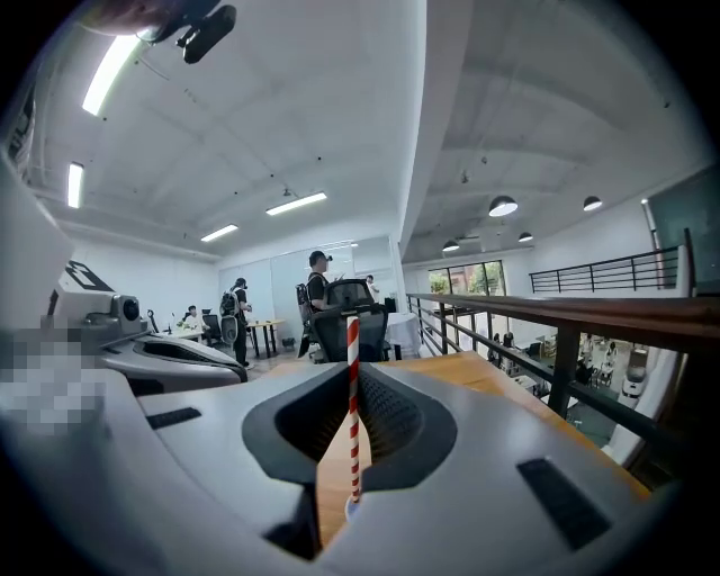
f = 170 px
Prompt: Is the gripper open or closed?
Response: The gripper looks open, with a gap between its two jaws.

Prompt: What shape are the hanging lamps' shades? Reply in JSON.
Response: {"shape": "dome"}

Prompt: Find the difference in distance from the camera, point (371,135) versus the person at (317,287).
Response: Approximately 0.52 m.

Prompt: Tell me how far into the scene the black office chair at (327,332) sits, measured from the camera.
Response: Approximately 1.10 m.

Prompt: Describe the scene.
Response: A fisheye view shows a grey and black gripper in the foreground, with a thin red-and-white striped stick upright in front of it above a wooden surface. Behind it is a white-walled office with several people, desks and black chairs. On the right, a railing overlooks a lower floor with more equipment.

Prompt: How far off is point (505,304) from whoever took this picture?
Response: Approximately 0.55 m.

